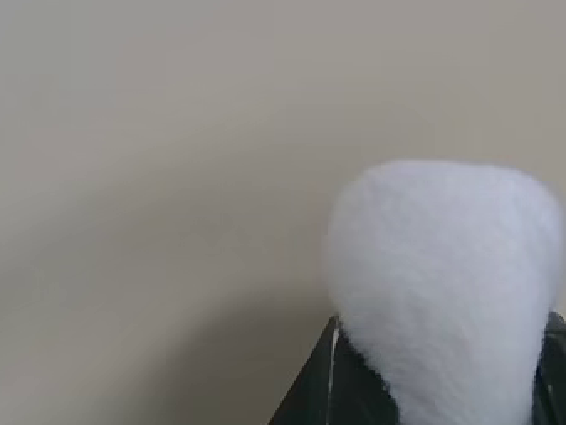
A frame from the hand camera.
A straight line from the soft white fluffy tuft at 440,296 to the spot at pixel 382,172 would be 0.021 meters long.
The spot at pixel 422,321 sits 0.063 meters from the camera.
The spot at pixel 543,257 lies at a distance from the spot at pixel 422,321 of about 0.018 meters.
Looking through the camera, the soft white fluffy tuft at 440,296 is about 0.064 meters away.
